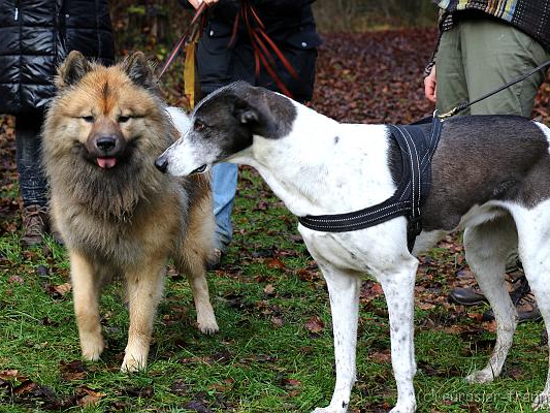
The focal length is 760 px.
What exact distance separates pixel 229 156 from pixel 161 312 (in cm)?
211

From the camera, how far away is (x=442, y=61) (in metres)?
4.57

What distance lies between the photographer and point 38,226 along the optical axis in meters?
6.16

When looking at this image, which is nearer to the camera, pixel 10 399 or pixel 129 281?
pixel 10 399

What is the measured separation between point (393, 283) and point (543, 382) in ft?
3.75

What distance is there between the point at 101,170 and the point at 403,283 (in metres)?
1.80

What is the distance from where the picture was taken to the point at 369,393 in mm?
3713

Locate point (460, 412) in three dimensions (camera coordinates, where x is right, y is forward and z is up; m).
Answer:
(0.86, 3.50, -0.95)

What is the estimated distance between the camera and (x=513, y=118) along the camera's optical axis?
11.6ft

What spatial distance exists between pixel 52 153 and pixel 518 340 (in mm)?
2865

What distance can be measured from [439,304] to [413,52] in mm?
18577

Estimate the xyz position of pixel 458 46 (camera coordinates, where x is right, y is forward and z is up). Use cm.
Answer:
(109, 446, 94)

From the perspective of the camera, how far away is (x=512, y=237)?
149 inches

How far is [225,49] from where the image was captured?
5.53 meters

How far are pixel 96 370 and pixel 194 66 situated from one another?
2.27 metres

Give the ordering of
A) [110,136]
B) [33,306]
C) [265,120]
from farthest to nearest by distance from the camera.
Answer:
[33,306] → [110,136] → [265,120]

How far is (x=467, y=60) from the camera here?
4359 mm

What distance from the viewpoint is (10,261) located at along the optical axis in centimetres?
570

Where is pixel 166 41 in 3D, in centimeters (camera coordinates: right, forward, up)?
(-236, 1650, 359)

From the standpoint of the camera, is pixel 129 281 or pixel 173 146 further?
pixel 129 281

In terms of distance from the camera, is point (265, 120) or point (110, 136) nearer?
point (265, 120)

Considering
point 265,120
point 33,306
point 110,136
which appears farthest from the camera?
point 33,306

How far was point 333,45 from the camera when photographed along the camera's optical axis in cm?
2372
